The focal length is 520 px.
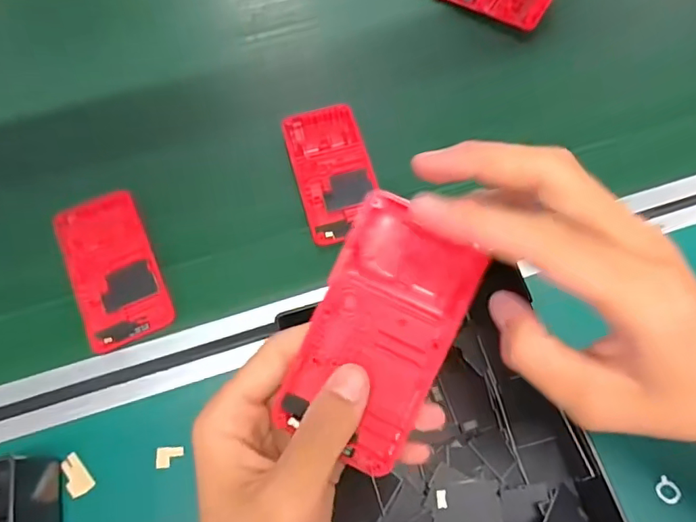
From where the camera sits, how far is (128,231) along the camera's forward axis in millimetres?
405

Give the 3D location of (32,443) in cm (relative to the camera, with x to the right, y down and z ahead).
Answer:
(-21.1, 12.3, 34.8)

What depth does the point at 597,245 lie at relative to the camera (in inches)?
7.49

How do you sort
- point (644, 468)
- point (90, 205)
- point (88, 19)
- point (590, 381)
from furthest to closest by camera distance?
point (88, 19) > point (90, 205) > point (644, 468) > point (590, 381)

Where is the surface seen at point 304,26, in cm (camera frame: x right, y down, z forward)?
(-10.2, -55.3, 122.4)

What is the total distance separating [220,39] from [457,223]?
3.366ft

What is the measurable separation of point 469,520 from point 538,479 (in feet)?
0.17

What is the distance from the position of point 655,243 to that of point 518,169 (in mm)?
59

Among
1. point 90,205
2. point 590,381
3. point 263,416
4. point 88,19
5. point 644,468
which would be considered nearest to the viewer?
point 590,381

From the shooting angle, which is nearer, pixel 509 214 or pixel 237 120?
pixel 509 214

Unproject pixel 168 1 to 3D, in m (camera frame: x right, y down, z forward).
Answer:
(-0.337, -0.485, 0.970)

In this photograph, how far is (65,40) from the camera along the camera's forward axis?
88.2 centimetres

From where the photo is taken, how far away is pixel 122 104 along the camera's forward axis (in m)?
0.99

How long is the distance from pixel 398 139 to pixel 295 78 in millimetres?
305

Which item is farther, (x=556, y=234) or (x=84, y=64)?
(x=84, y=64)

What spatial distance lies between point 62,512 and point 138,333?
0.402 ft

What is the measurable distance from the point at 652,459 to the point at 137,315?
372 millimetres

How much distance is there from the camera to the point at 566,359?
21.5 cm

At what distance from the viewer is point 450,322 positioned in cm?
23.6

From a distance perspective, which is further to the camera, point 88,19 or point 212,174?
point 212,174

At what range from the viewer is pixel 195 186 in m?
1.10

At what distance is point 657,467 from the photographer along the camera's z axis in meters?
0.34

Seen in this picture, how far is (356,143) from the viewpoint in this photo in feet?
1.43
